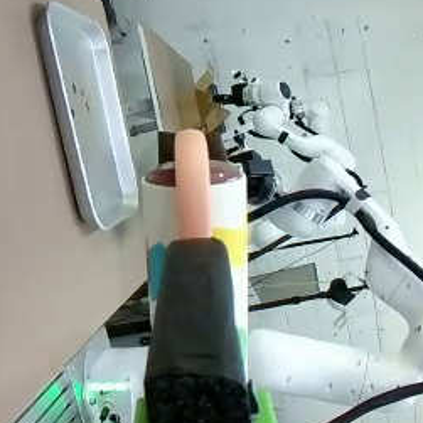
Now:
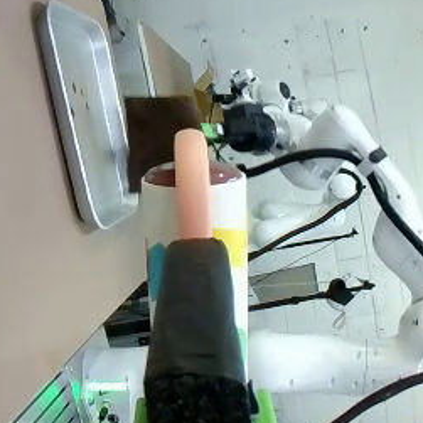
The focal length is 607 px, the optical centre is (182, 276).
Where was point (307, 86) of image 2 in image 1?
[308, 86]
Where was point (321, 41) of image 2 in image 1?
[321, 41]
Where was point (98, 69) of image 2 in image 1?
[98, 70]
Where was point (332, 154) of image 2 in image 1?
moved
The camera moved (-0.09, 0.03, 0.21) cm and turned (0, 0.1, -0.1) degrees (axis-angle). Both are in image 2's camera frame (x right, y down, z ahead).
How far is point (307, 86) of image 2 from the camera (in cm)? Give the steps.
Same point in image 1: (308, 86)
Lens distortion: too large to triangulate
Depth by eye: about 387.9 cm
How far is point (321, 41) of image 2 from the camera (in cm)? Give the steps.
Same point in image 1: (321, 41)
Lens distortion: too large to triangulate
Depth by eye: about 376.8 cm
